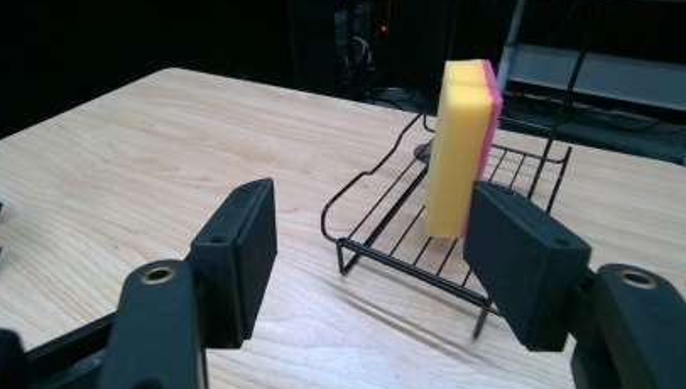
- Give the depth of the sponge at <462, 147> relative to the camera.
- 224 mm
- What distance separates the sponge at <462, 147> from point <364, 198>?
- 155 mm
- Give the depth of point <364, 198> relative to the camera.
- 367 mm
